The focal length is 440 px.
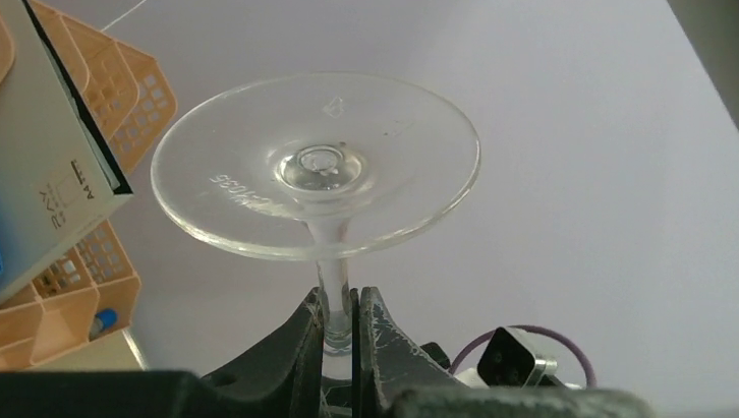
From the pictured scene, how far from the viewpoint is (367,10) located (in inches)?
25.71

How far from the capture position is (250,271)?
698mm

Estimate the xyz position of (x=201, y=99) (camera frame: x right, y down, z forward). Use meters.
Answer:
(-0.270, -0.176, 0.704)

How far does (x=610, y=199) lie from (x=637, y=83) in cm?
16.0

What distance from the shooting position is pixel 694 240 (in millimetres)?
584

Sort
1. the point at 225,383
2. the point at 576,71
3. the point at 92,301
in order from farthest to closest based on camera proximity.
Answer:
1. the point at 576,71
2. the point at 92,301
3. the point at 225,383

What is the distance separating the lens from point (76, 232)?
0.386 metres

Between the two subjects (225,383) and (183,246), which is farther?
(183,246)

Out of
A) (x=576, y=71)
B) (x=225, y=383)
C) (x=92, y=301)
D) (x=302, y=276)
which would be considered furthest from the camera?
(x=302, y=276)

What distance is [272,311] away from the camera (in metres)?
0.694

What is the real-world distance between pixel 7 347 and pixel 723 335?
877 mm

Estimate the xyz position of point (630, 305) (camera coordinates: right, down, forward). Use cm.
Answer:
(36.5, 13.5, 60.1)

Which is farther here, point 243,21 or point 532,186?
point 243,21

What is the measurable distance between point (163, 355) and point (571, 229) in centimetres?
68.0

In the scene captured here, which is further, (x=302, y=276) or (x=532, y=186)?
(x=302, y=276)

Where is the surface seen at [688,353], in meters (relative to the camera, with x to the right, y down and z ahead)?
(0.442, 0.200, 0.591)

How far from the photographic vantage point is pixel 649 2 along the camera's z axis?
0.585 meters

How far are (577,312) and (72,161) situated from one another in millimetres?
629

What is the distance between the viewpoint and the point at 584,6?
59.9cm

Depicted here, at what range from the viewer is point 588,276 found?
2.000ft

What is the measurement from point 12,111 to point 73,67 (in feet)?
0.315

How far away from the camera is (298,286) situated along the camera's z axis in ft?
2.247

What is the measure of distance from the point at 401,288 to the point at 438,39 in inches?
14.52
